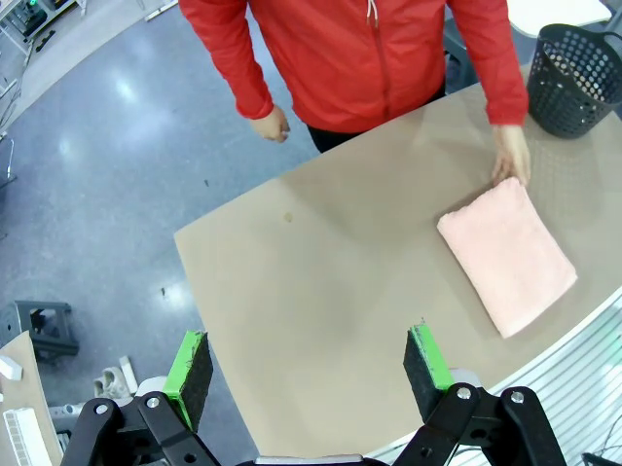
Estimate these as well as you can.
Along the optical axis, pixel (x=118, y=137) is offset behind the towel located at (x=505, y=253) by 1.51 meters.
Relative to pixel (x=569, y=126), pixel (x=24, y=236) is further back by 1.40 meters.
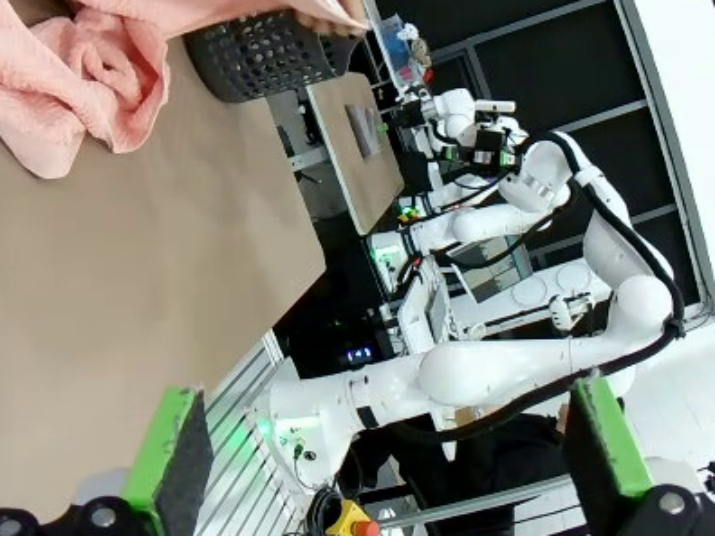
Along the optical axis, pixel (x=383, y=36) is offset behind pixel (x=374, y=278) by 2.05 meters.
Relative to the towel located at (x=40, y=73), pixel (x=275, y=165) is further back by 0.67 meters.
